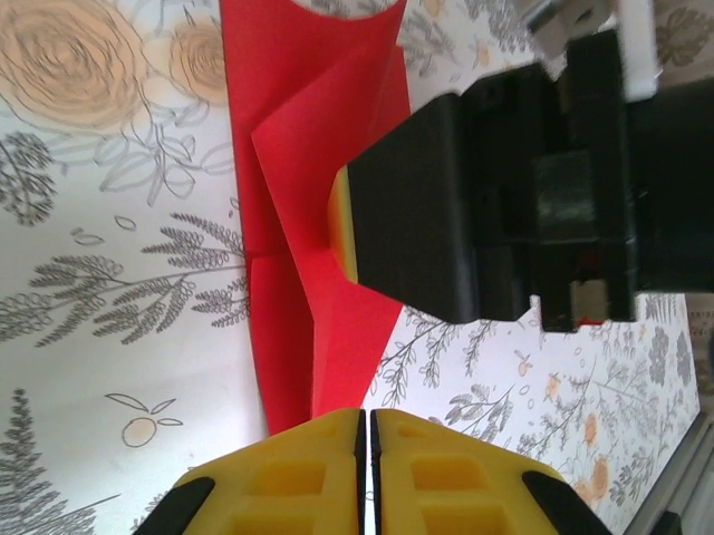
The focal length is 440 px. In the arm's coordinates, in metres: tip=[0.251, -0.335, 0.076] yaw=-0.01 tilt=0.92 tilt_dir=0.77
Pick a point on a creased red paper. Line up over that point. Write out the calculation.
Creased red paper: pixel (296, 201)
Where the gripper would land: (236, 397)
Gap right in the image ≈ 0.019 m
Gap up in the image ≈ 0.067 m
Image right, in the arm's axes = (cos(yaw), sin(yaw)) = (cos(-0.01), sin(-0.01)) = (1.000, -0.010)
Image up, in the arm's axes = (-sin(yaw), cos(yaw)) = (0.010, 1.000)
Move = gap right × image right + gap up × image up = 0.019 × (1.000, -0.010) + 0.067 × (0.010, 1.000) = (0.020, 0.067) m
Target = tip + move = (0.251, -0.335) + (0.020, 0.067) = (0.271, -0.268) m
Distance to move = √(0.020² + 0.067²) = 0.070 m
Lined up before moving (within 0.02 m)? 0.070 ≥ 0.02, so no
